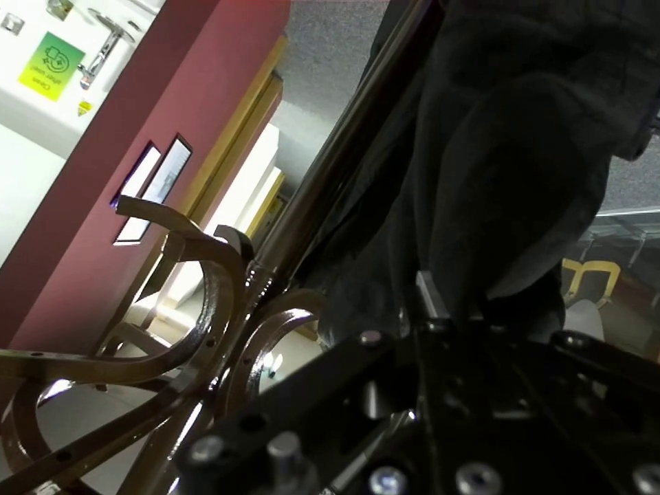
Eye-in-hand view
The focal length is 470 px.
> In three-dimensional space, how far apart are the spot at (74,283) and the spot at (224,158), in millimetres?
2014 millimetres
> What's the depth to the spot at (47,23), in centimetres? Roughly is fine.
235 centimetres
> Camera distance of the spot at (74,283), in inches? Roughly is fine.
86 inches
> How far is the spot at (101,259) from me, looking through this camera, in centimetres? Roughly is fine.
234 centimetres
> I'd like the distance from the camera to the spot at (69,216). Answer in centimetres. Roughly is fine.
189 centimetres
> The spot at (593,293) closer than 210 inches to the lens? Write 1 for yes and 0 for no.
1
